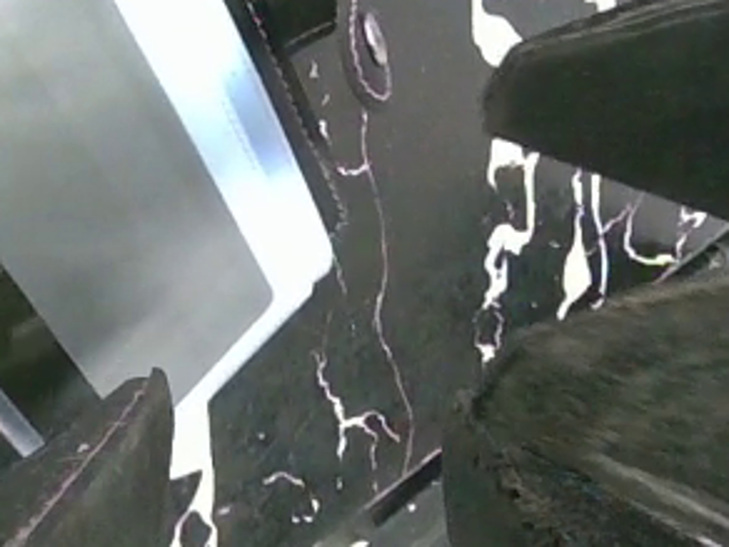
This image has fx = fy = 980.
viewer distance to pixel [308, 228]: 20 centimetres
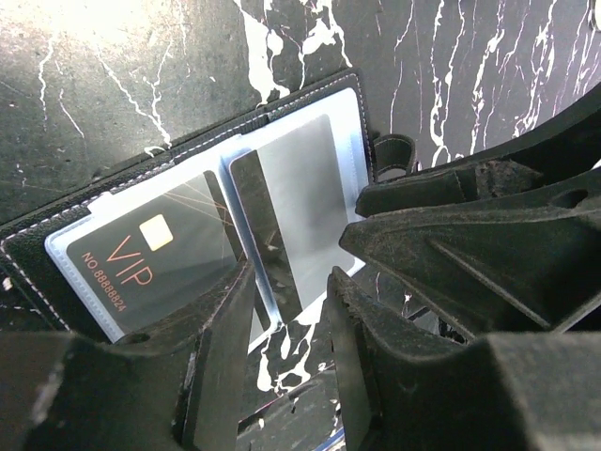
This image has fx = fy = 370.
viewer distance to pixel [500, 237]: 13 centimetres
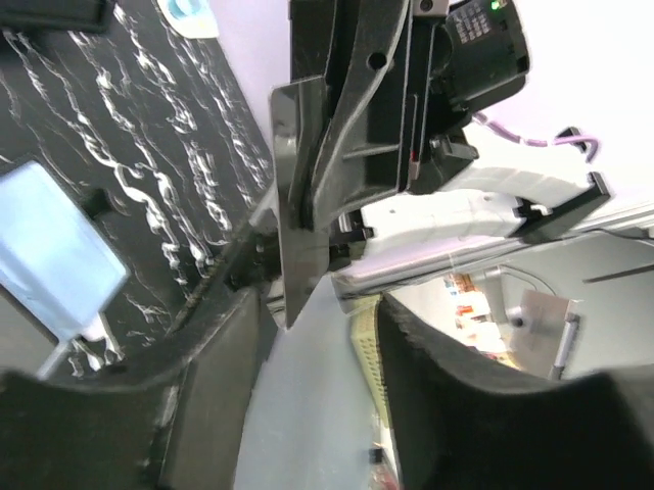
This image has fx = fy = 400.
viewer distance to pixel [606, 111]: 63 centimetres
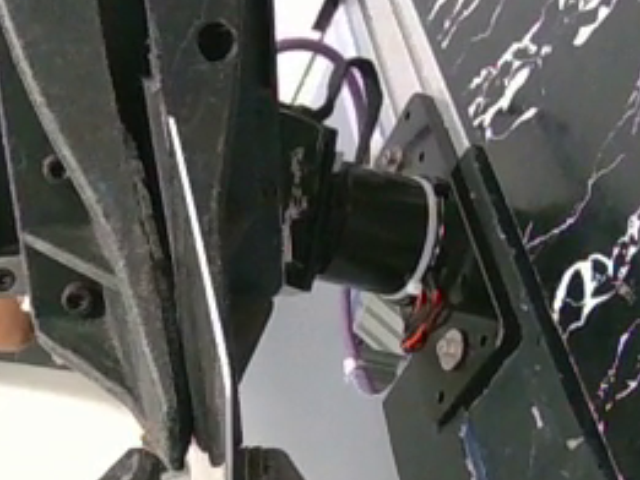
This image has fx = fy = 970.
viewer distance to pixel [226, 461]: 13 centimetres
